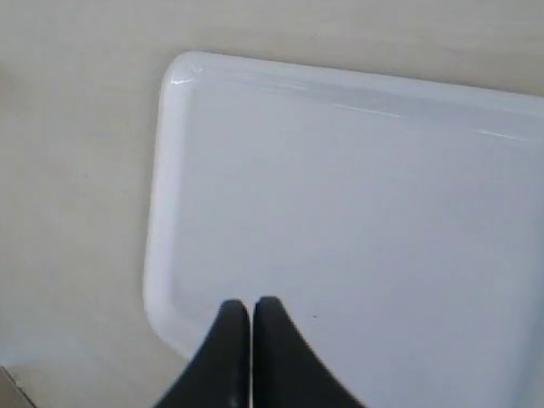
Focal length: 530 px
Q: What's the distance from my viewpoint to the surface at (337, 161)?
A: 0.270 metres.
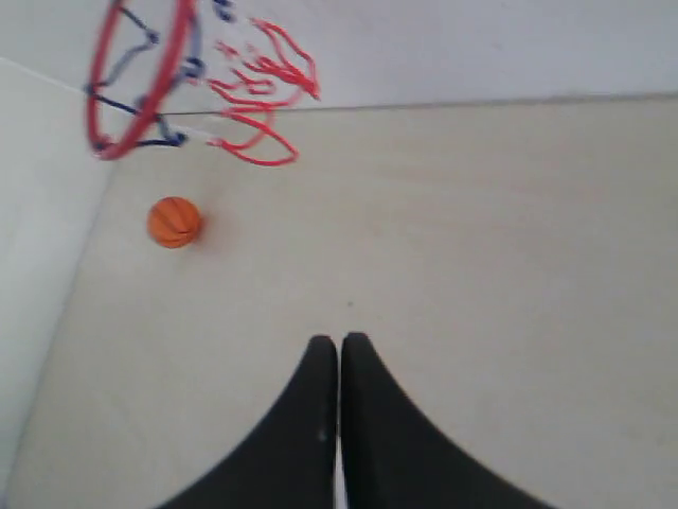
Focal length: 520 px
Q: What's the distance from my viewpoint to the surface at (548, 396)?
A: 0.269 metres.
